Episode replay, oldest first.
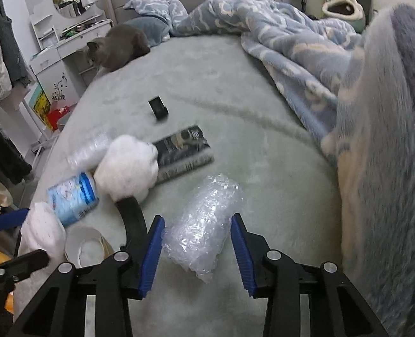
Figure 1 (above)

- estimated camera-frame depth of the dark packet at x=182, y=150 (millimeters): 204
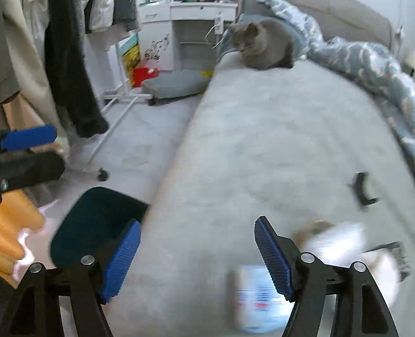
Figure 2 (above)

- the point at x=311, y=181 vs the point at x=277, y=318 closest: point at x=277, y=318
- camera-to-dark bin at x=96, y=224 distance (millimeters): 359
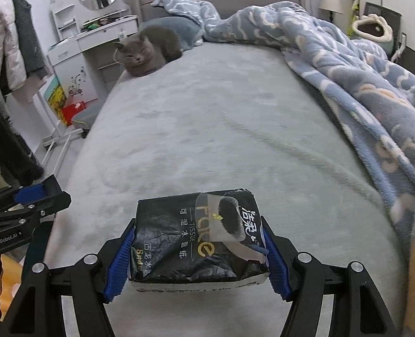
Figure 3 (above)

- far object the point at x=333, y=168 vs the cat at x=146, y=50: cat at x=146, y=50
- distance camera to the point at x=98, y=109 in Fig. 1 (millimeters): 372
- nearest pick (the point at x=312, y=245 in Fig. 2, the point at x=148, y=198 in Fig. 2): point at x=312, y=245 in Fig. 2
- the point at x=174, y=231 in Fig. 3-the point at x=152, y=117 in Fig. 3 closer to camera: point at x=174, y=231 in Fig. 3
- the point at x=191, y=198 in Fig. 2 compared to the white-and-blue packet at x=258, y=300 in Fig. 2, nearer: white-and-blue packet at x=258, y=300 in Fig. 2
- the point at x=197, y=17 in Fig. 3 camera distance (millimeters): 847
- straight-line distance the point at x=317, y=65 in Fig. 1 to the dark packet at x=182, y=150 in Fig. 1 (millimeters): 245
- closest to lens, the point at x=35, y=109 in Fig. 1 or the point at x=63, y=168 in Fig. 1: point at x=63, y=168 in Fig. 1
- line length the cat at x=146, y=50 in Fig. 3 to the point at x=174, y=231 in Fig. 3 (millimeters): 614
